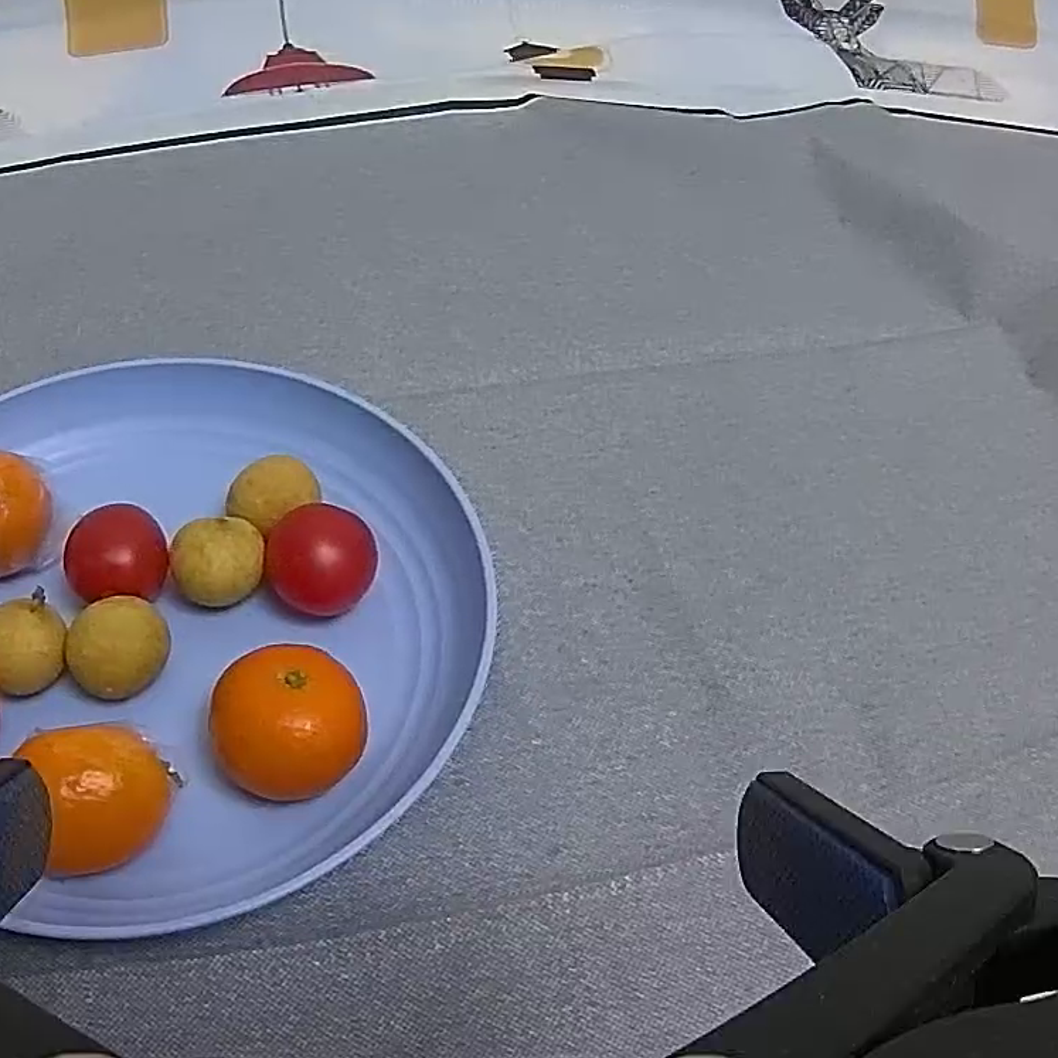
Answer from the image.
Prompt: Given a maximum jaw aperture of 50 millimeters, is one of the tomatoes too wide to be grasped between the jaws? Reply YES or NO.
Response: NO.

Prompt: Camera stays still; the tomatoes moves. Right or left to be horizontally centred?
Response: Right.

